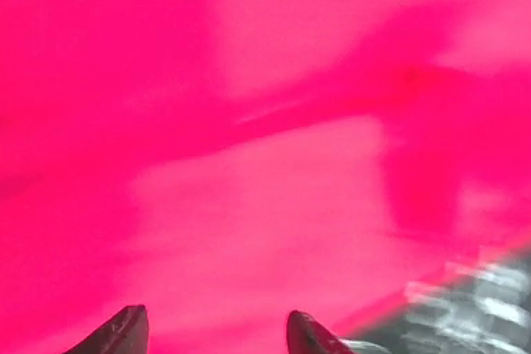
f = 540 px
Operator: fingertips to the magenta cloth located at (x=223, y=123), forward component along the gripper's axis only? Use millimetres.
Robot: 86mm
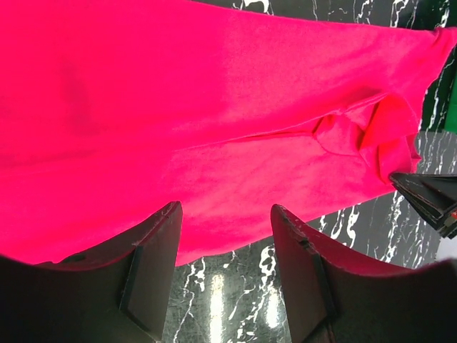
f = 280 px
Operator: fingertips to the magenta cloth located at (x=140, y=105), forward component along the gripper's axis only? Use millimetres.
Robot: 91mm
